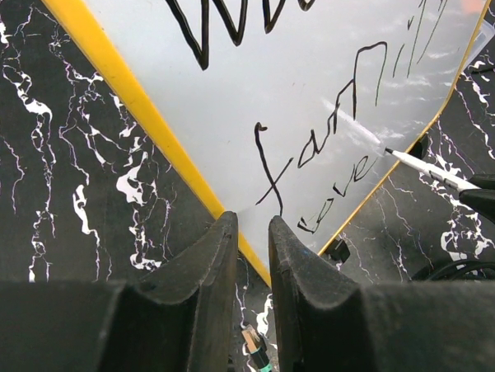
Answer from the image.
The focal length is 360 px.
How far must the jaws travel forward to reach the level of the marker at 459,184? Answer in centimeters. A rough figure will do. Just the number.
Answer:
9
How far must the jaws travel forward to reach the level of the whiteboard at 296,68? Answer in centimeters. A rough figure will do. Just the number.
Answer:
4
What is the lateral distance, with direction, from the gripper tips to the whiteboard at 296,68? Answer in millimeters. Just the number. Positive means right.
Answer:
18
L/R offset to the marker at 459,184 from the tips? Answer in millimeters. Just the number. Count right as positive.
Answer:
163
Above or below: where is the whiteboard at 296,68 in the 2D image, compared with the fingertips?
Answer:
above
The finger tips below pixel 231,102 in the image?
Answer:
yes
